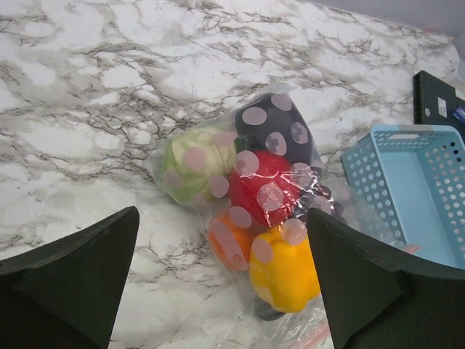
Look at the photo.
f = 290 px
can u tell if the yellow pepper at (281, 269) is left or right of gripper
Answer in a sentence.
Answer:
The side of the gripper that the yellow pepper at (281, 269) is on is the right.
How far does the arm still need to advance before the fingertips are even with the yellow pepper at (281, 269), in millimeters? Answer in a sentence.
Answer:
In the pointing direction, the distance still to close between the jaws and the yellow pepper at (281, 269) is 30 mm.
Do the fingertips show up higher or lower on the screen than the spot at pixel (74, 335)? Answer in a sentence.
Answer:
The fingertips are higher in the camera image.
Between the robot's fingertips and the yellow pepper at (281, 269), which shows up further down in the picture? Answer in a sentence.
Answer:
In the picture, the yellow pepper at (281, 269) appears further down.
